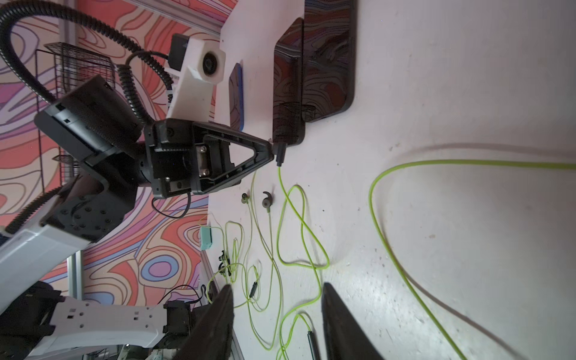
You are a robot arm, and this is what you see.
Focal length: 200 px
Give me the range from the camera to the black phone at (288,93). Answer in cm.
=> Around 28.3 cm.
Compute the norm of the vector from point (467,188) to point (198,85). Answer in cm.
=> Around 23.5 cm.
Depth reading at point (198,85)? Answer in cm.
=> Around 20.9 cm.
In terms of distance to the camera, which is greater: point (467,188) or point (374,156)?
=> Point (374,156).
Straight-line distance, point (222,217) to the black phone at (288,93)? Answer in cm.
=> Around 38.6 cm.
